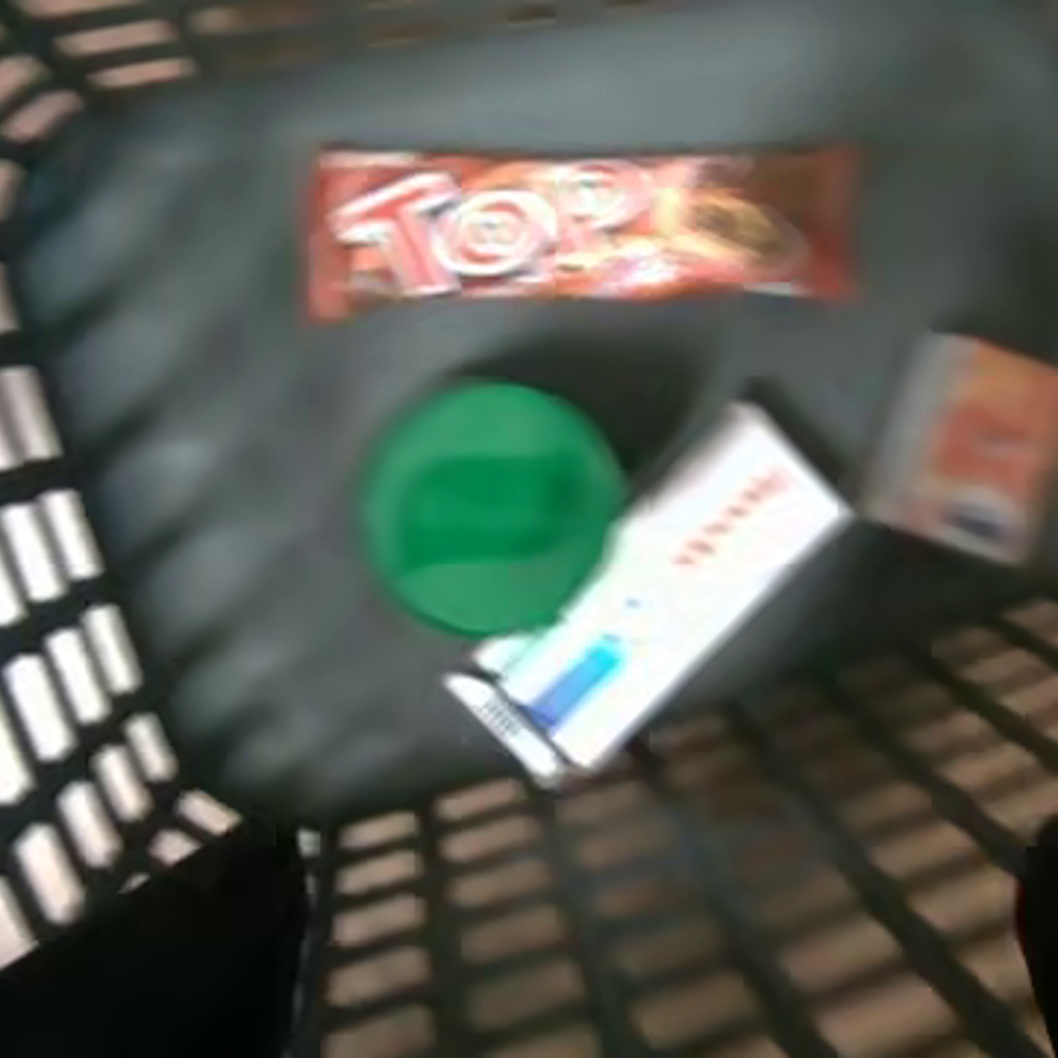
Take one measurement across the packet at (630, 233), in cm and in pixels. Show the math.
Physical size ≈ 17.7 cm
Edges: (309, 235), (847, 232)
Size in pixels = √((847 − 309)² + (235 − 232)²) = 538 px
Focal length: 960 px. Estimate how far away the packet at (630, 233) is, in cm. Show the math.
Depth = focal length × physical size / size in pixels = 960 × 17.7 / 538 = 31.6 cm
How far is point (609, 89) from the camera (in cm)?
31.3
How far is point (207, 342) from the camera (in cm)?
29.5
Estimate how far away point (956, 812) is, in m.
0.272
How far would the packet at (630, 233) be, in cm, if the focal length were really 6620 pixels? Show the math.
Depth = focal length × physical size / size in pixels = 6620 × 17.7 / 538 = 217.8 cm
